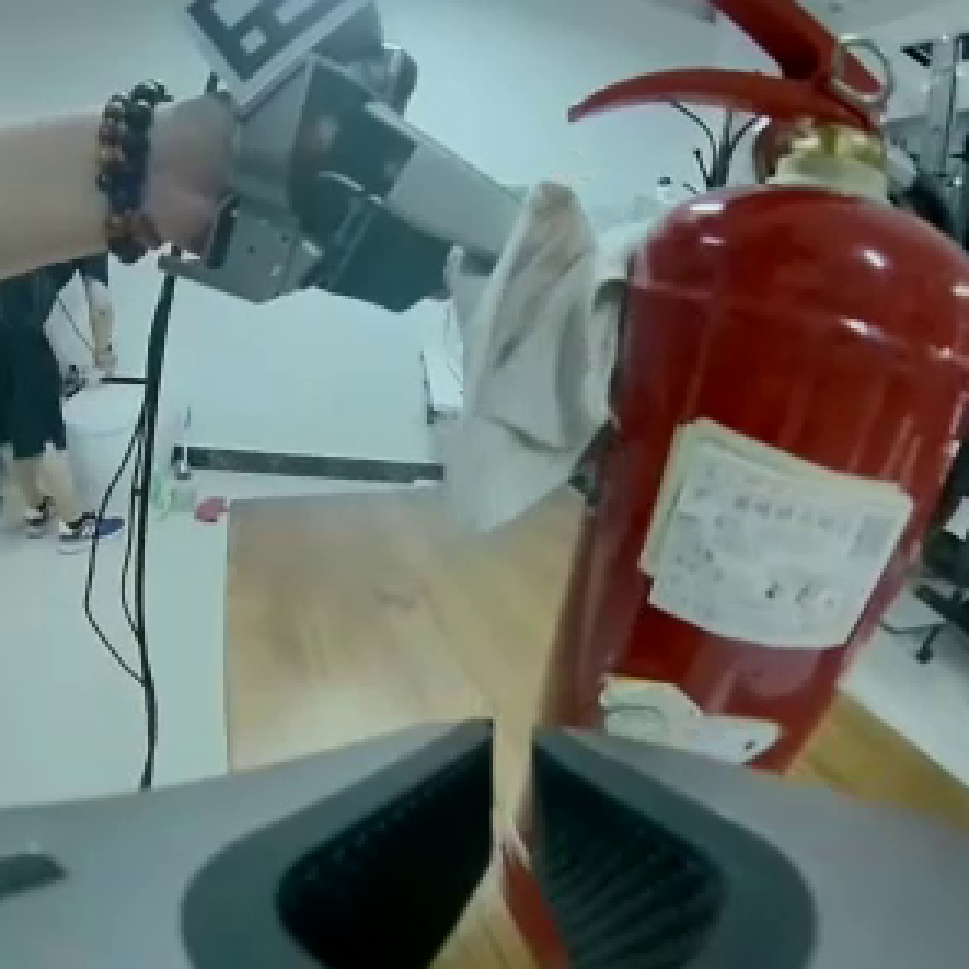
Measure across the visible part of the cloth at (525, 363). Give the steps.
Physical size: about 14.6 cm
Edge pixels: (492, 526), (562, 188)
Size in pixels = sqrt((562 - 492)^2 + (526 - 188)^2) = 345 px
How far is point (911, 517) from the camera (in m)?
0.123
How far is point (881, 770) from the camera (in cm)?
36.8
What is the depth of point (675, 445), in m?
0.138
